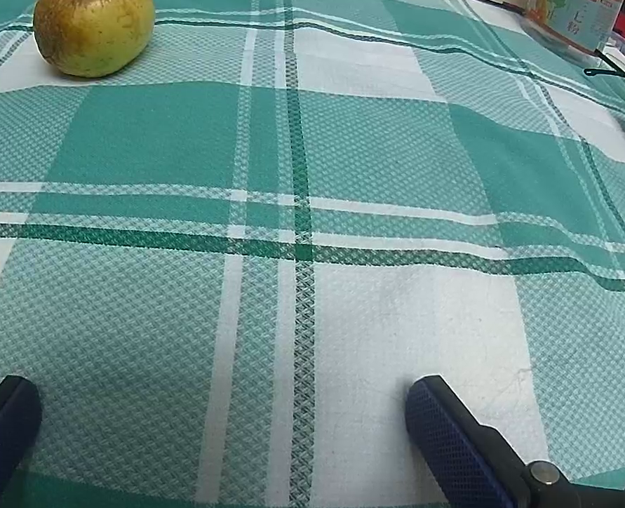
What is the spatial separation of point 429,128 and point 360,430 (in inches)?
5.63

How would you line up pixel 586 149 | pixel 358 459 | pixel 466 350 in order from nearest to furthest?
pixel 358 459
pixel 466 350
pixel 586 149

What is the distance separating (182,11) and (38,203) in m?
0.18

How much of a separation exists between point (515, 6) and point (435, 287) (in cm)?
41.1

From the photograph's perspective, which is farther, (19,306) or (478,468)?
(19,306)

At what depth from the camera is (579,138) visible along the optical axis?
225mm

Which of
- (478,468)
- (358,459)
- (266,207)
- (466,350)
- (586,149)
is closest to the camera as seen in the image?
(478,468)

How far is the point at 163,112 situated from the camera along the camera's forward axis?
0.17 meters

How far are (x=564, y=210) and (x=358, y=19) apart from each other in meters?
0.18

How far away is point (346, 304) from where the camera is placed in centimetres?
13.1

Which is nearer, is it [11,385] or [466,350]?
[11,385]

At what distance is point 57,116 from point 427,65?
0.21 m

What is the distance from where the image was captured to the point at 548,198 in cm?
18.1

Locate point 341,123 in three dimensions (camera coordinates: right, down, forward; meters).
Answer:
(0.014, -0.057, 0.186)

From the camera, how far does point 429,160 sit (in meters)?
0.18

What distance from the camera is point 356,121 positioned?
19.0 centimetres

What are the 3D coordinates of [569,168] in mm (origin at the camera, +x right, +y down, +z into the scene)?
(143, -45, 202)

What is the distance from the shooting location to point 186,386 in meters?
0.11

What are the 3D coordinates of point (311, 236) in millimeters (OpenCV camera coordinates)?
(0, -6, 145)

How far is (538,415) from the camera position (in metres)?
0.12

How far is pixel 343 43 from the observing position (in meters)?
0.24

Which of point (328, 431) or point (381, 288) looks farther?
point (381, 288)

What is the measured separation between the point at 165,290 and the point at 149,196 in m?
0.04
